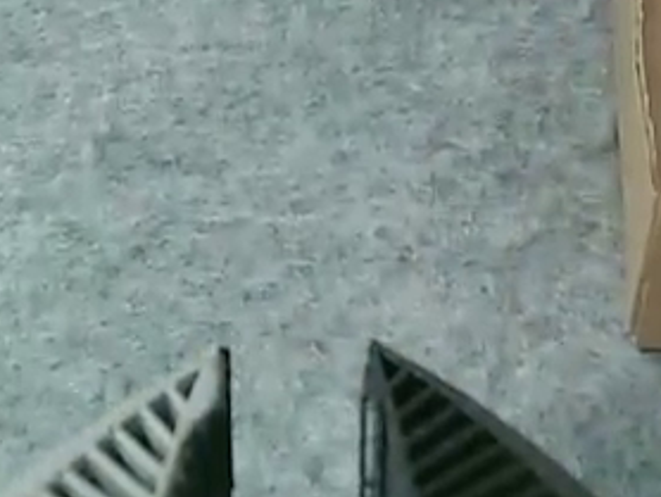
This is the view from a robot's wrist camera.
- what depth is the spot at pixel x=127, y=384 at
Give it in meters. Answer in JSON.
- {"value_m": 0.256}
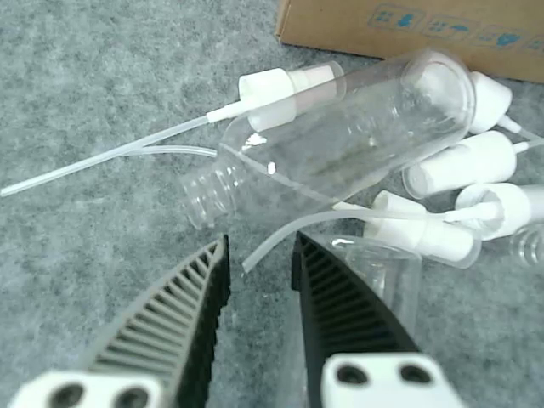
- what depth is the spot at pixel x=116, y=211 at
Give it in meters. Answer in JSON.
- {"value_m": 0.164}
